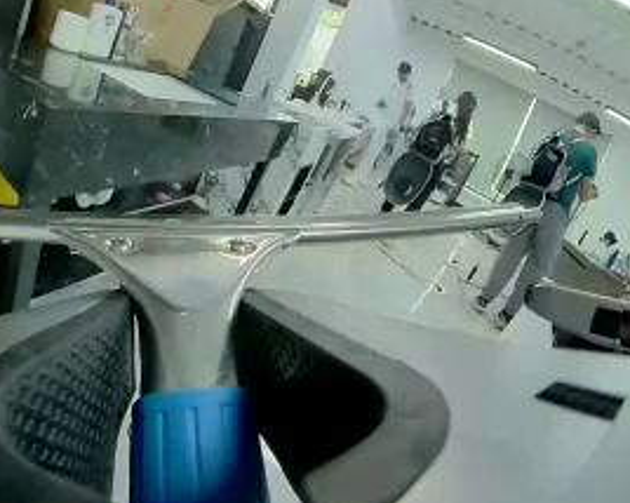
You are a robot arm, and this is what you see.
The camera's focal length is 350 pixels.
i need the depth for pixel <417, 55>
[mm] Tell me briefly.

Maybe 5871 millimetres.

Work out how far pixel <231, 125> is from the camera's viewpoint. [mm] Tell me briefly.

Around 818 millimetres.

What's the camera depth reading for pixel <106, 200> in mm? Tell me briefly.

It's 1070 millimetres away.

